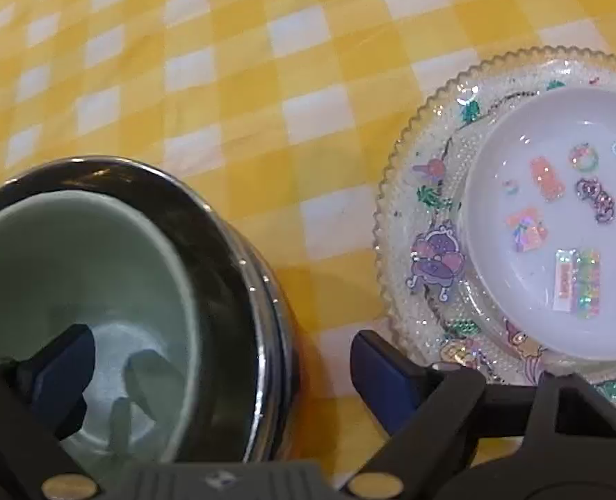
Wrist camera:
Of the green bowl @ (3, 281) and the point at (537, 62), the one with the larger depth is the point at (537, 62).
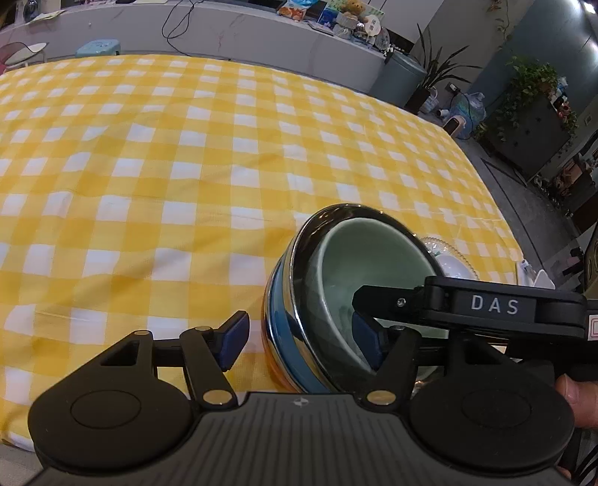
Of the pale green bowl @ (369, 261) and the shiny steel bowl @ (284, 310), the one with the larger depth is the pale green bowl.
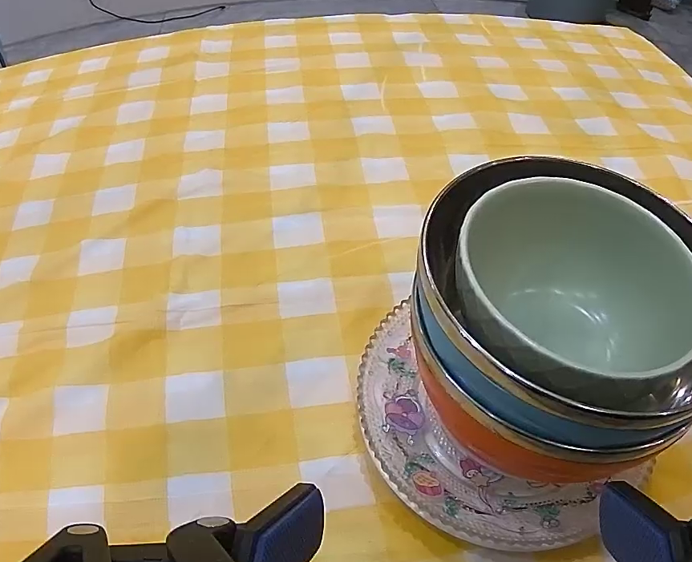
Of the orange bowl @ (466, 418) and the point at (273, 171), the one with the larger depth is the point at (273, 171).
